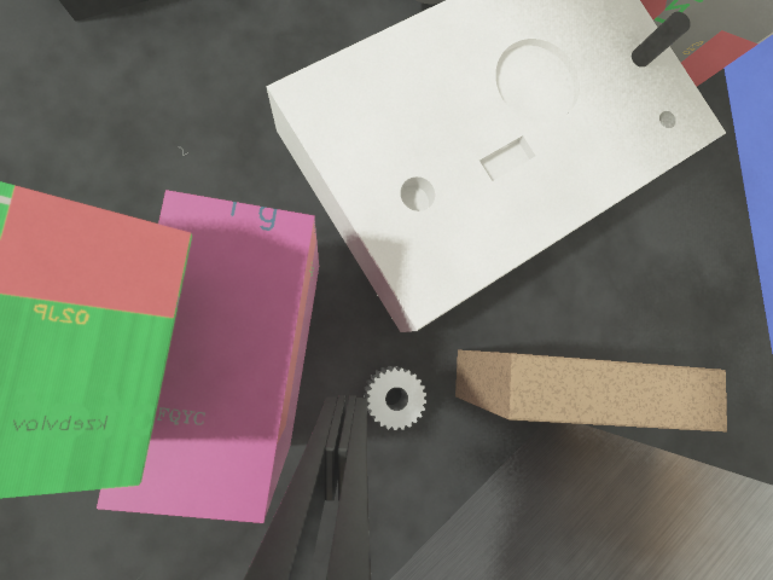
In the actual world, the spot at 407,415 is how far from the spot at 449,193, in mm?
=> 99
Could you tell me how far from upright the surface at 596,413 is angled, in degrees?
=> 90
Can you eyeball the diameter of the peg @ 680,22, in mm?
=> 10
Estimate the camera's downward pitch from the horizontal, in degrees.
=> 80
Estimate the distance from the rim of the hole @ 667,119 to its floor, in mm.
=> 7
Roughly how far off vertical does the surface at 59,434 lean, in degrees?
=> 57
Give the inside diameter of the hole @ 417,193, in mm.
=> 15
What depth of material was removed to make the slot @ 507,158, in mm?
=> 5
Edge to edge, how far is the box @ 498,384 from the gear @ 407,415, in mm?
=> 19
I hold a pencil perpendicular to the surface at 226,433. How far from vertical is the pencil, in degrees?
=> 0
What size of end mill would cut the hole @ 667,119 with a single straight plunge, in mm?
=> 9
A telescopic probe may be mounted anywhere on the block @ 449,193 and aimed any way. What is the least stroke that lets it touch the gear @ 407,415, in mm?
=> 17
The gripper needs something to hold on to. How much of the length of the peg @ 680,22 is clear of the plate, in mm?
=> 23
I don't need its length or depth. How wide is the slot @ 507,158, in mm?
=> 11
